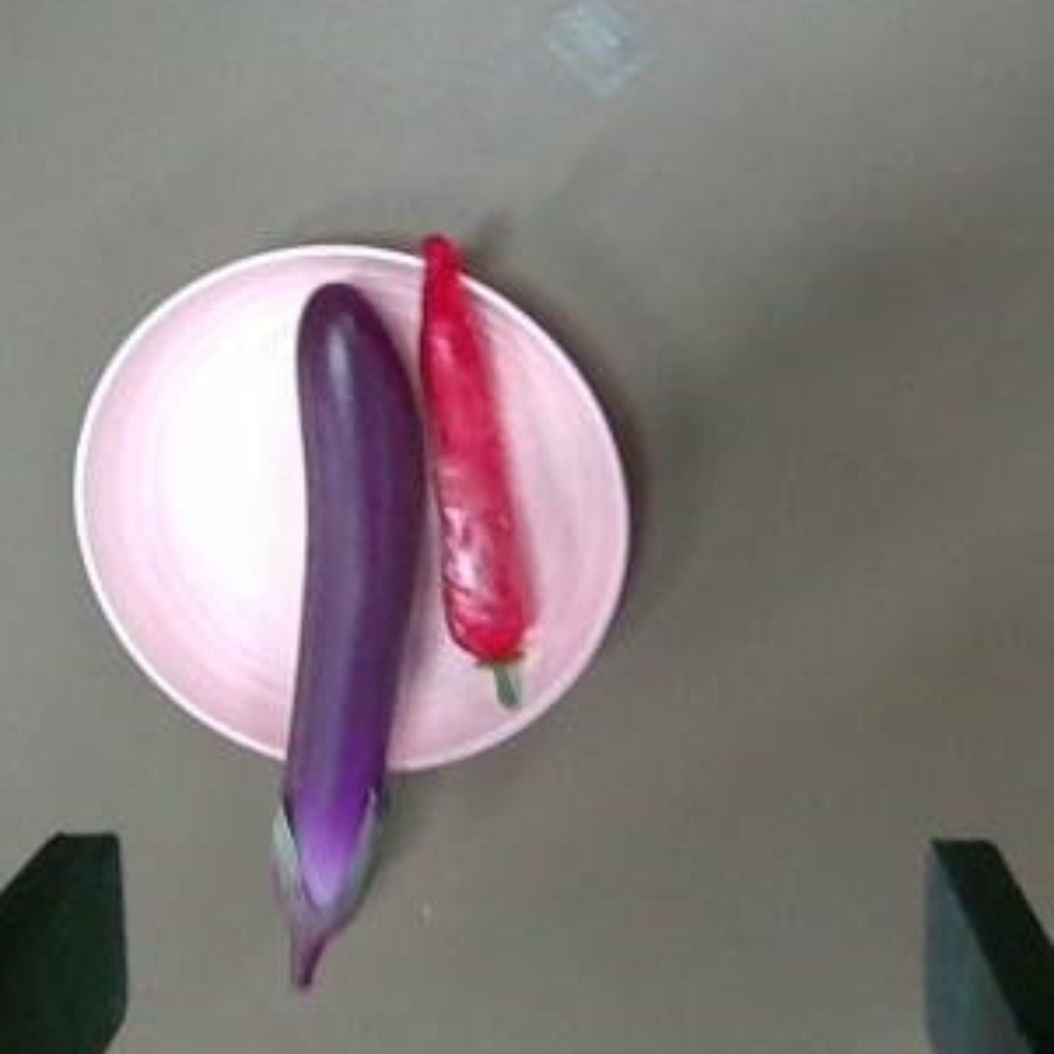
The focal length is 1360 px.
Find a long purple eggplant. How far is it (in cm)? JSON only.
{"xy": [351, 390], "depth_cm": 45.2}
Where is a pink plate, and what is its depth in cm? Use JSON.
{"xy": [190, 453], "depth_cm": 49.7}
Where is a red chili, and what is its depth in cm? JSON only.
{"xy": [484, 600], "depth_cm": 47.9}
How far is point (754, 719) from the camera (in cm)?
51.6
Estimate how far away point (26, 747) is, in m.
0.536
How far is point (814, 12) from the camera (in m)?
0.457
